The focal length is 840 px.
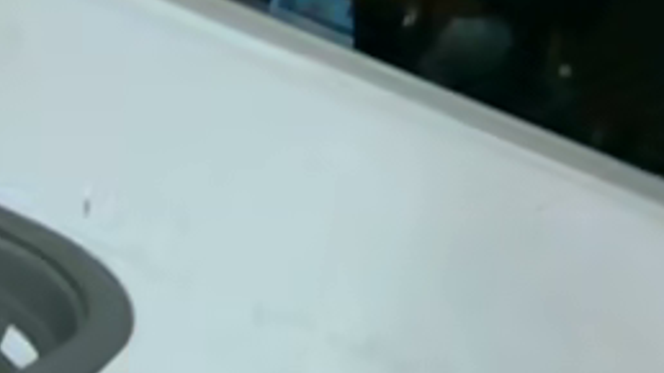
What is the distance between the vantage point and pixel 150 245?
2.400 feet

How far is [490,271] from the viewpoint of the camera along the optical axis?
0.72 meters

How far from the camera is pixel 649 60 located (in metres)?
0.71

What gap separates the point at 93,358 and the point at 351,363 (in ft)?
1.57

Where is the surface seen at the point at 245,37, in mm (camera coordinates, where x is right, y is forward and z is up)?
(-72, 693, 124)

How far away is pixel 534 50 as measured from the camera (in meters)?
0.71

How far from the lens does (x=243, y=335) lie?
744mm

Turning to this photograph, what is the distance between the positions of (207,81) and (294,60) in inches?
2.99

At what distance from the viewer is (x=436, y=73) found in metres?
0.72

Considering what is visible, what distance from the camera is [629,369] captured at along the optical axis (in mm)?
733

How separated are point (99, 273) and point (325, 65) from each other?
38.9cm

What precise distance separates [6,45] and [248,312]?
31.2 centimetres

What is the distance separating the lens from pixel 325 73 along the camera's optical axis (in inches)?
27.40

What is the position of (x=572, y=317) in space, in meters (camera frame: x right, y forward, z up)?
(0.206, 0.726, -0.113)

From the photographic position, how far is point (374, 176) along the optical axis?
71.0 cm

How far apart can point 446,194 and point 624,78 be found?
178mm

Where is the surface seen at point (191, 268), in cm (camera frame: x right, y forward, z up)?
(-12.4, 73.4, -7.2)

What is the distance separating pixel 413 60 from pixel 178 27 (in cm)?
20.0
